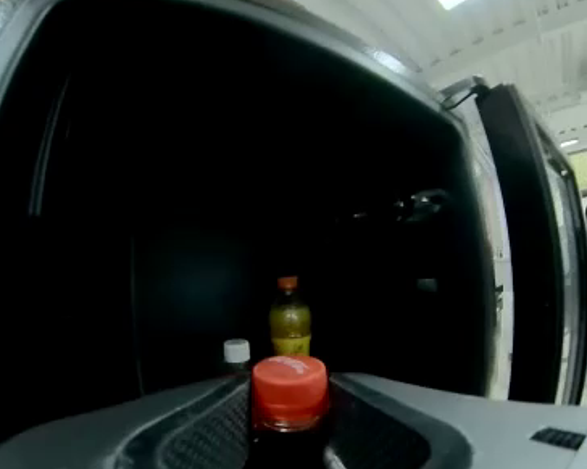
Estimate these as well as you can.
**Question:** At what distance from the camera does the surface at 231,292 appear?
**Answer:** 389mm

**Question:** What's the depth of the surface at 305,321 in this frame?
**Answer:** 344mm

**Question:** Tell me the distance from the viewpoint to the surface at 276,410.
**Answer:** 82mm

